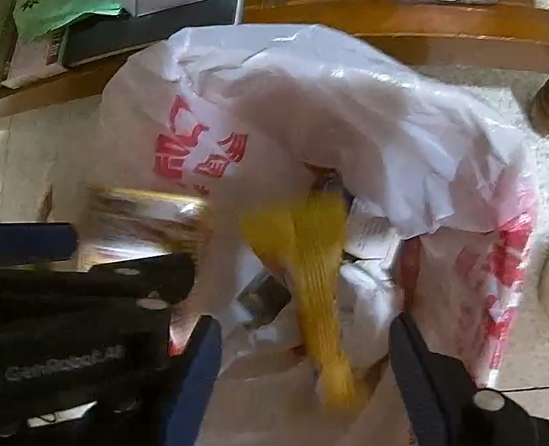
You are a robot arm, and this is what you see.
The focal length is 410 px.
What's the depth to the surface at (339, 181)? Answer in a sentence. The distance from the camera to the surface at (339, 181) is 344mm.
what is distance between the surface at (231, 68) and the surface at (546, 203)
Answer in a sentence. The surface at (546, 203) lies at a distance from the surface at (231, 68) of about 327mm.
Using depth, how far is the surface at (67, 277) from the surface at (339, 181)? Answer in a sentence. The actual distance between the surface at (67, 277) and the surface at (339, 181) is close to 273mm.
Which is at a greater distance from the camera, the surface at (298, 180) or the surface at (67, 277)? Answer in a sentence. Of the surface at (298, 180) and the surface at (67, 277), the more remote from the camera is the surface at (298, 180).
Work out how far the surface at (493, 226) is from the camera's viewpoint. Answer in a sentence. The surface at (493, 226) has a depth from the camera of 162mm.
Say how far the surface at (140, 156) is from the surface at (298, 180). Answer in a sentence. The surface at (298, 180) lies at a distance from the surface at (140, 156) of about 161mm.
